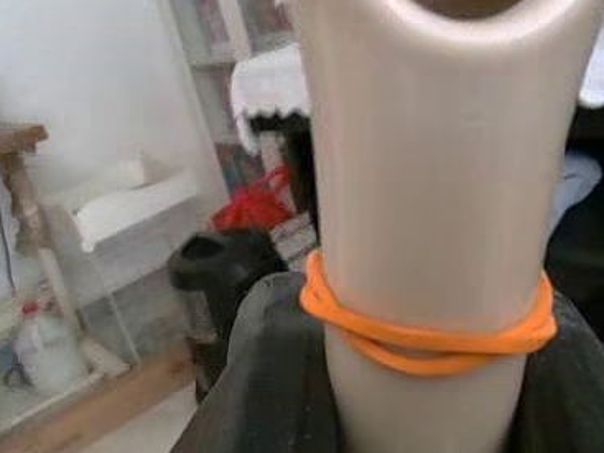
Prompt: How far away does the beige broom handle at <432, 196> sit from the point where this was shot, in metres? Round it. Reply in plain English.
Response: The depth of the beige broom handle at <432, 196> is 0.06 metres.

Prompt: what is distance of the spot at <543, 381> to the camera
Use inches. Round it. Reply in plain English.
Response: From the lens, the spot at <543, 381> is about 3 inches away.

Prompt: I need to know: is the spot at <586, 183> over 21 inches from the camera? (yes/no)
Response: yes

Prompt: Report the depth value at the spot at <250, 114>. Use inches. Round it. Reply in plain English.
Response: The camera sees the spot at <250, 114> at a depth of 57 inches.

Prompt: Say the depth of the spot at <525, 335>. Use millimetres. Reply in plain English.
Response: The depth of the spot at <525, 335> is 59 millimetres.

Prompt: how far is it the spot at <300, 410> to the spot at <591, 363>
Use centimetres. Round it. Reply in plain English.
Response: The segment joining the spot at <300, 410> and the spot at <591, 363> has a length of 3 centimetres.

